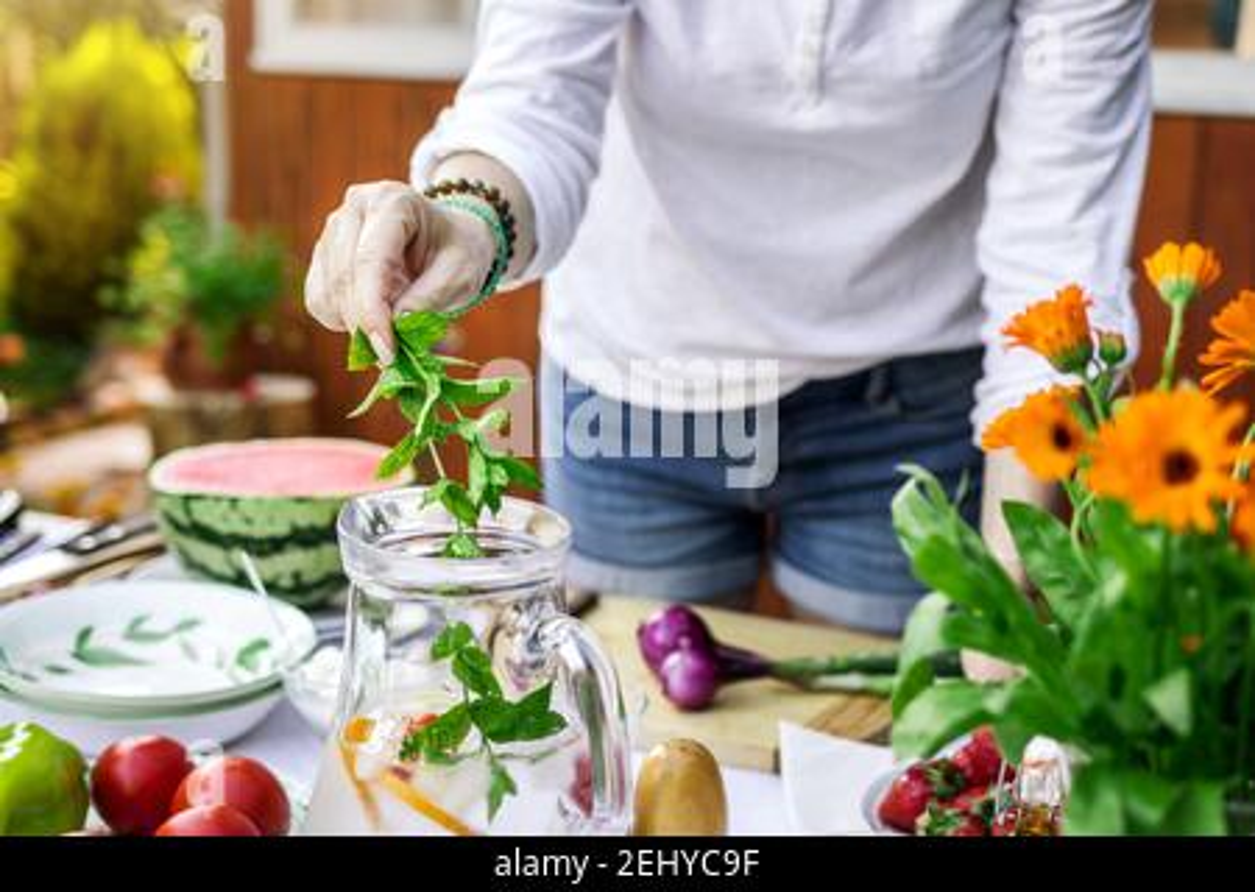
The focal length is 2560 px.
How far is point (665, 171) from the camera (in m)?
1.931
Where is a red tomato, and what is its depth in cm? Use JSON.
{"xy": [238, 793], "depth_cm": 133.3}
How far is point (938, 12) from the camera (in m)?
1.789
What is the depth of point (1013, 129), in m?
1.800
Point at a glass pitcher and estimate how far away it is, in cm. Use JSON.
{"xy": [467, 684], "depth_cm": 121.1}
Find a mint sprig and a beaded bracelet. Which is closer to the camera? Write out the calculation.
Mint sprig: at (444, 425), depth ~ 126.3 cm
Beaded bracelet: at (497, 238), depth ~ 162.0 cm
Comparison: 126.3 < 162.0
Closer to the camera: mint sprig
